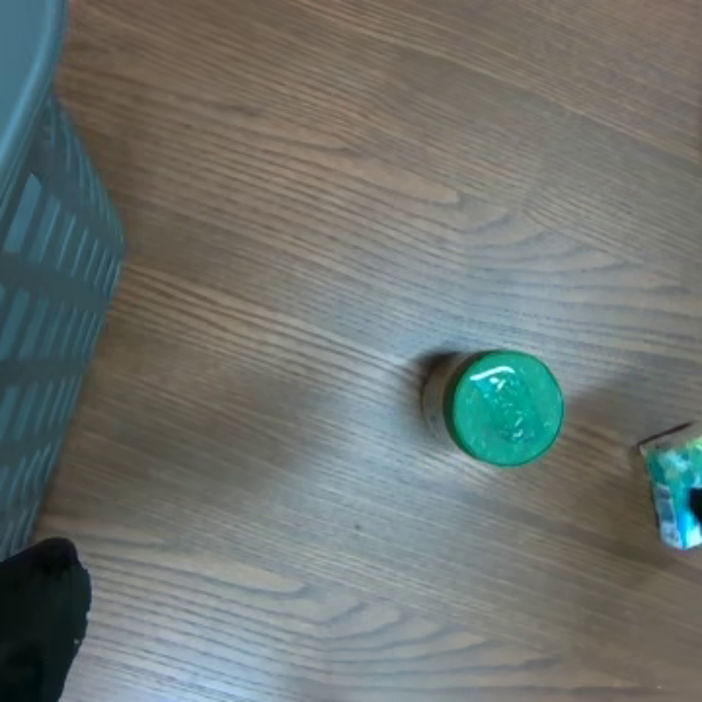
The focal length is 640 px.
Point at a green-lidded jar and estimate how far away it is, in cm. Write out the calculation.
Position in the image: (496, 408)
Opposite edges: (493, 351), (493, 463)
Apparent size = 463 - 351 = 112 px
Actual size ≈ 6.2 cm
Depth = focal length × actual size / apparent size = 640 × 6.2 / 112 = 35.4 cm
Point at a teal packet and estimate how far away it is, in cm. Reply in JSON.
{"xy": [687, 457], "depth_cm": 42.6}
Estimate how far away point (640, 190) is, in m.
0.463
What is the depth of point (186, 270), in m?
0.411
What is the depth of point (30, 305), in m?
0.233
